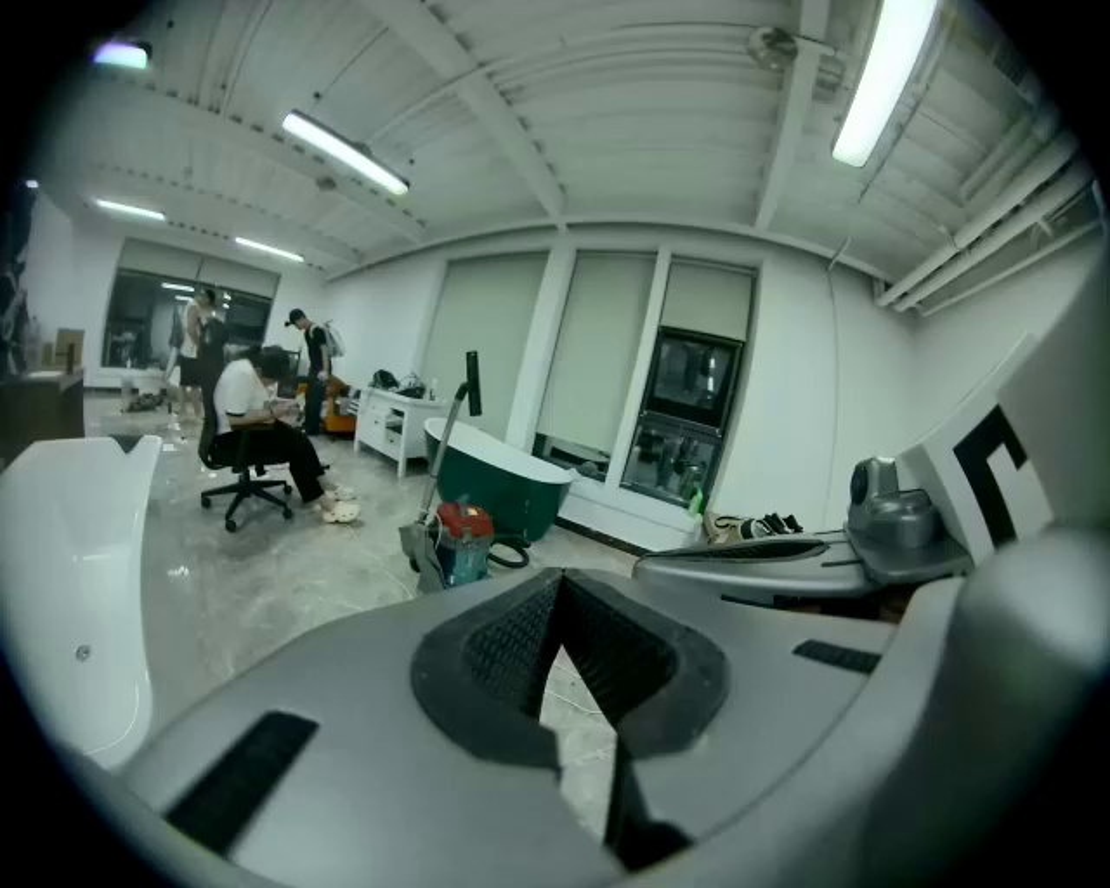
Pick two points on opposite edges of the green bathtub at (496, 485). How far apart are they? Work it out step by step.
True span ≈ 86.3 cm
Edges: (444, 461), (555, 513)
Span in pixels = √((555 - 444)² + (513 - 461)²) = 123 px
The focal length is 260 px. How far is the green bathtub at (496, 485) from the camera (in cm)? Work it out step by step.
Depth = focal length · true span / span in pixels = 260 · 86.3 / 123 = 182.4 cm
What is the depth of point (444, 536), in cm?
104.8
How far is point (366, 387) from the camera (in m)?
2.425
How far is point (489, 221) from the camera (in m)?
2.229
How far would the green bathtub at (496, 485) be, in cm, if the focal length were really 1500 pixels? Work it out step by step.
Depth = focal length · true span / span in pixels = 1500 · 86.3 / 123 = 1052.4 cm
